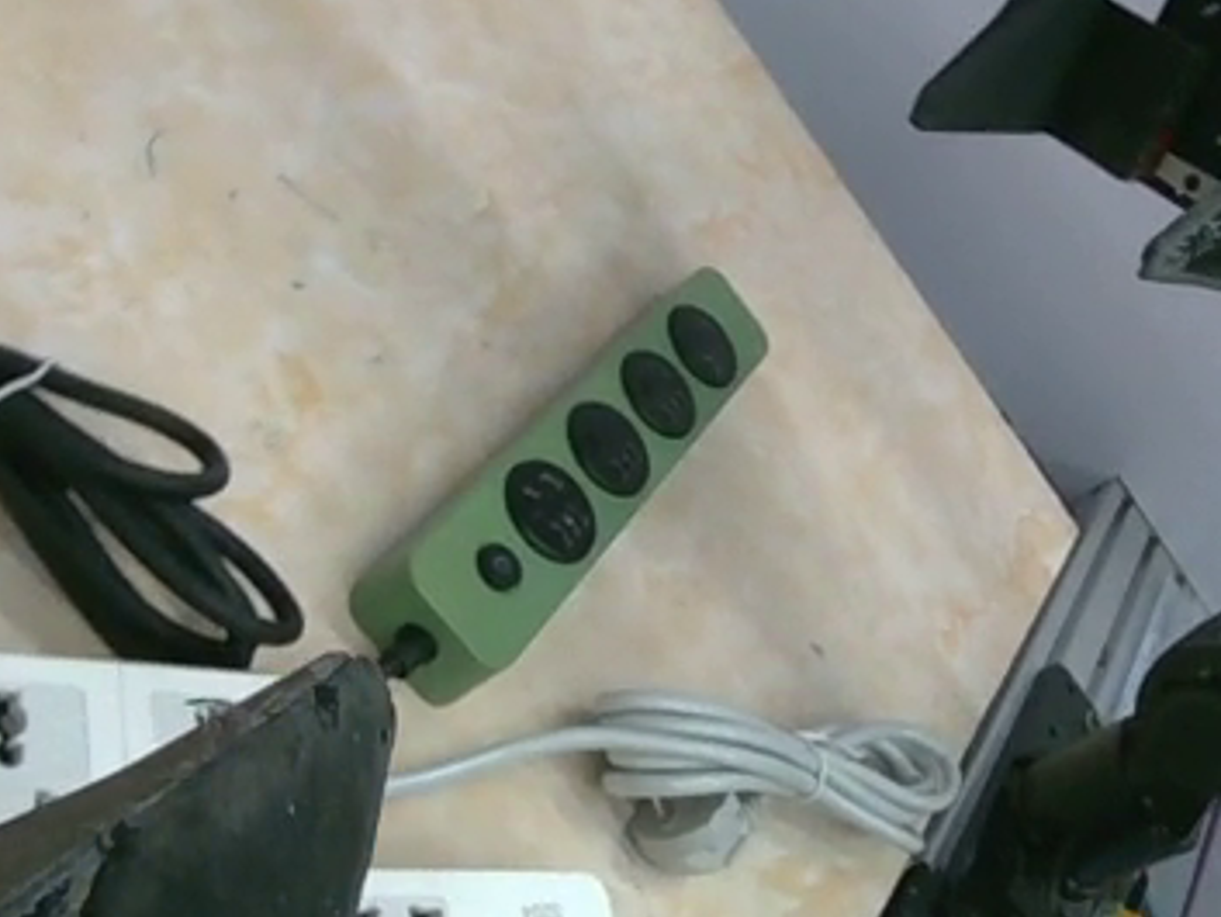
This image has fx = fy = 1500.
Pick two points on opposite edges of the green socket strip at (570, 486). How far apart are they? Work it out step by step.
Real size ≈ 4.7 cm
Opposite edges: (520, 433), (617, 536)
Size in pixels = √((617 − 520)² + (536 − 433)²) = 141 px
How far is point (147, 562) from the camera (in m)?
0.367
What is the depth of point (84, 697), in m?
0.335
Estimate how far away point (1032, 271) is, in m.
0.903
